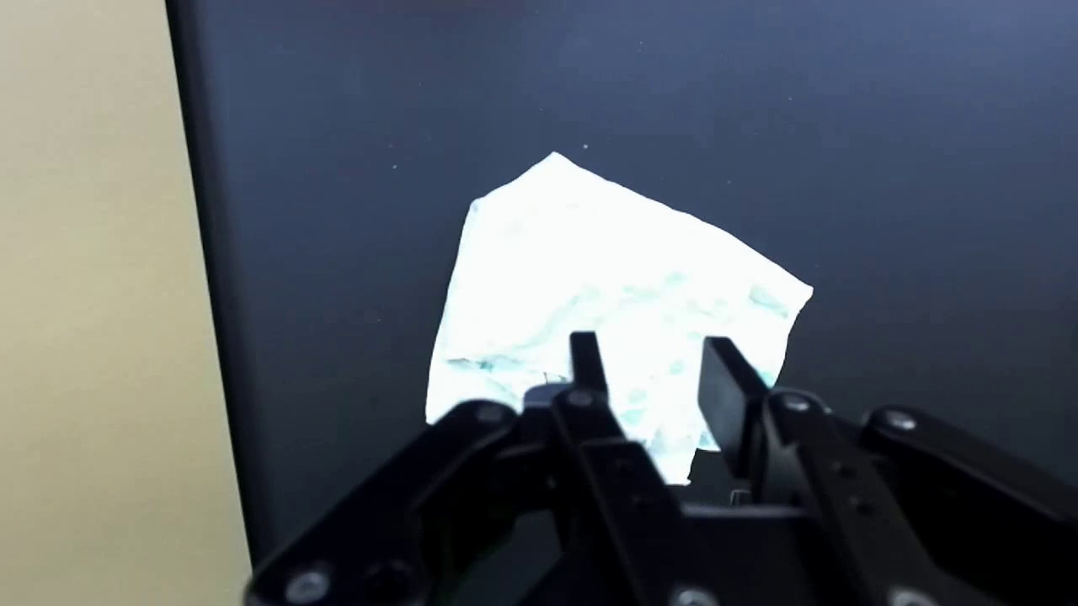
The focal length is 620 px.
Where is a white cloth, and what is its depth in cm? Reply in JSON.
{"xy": [582, 257], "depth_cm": 39.0}
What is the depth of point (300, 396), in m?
0.386
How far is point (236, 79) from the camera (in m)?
0.359
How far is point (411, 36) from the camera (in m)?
0.370
